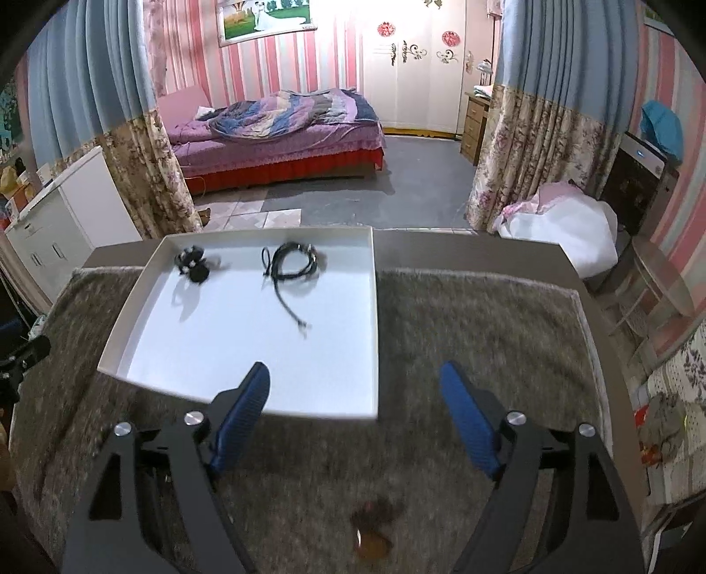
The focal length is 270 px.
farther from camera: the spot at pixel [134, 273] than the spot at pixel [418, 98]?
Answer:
No
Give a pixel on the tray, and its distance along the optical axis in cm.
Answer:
[353, 389], 24.9 cm
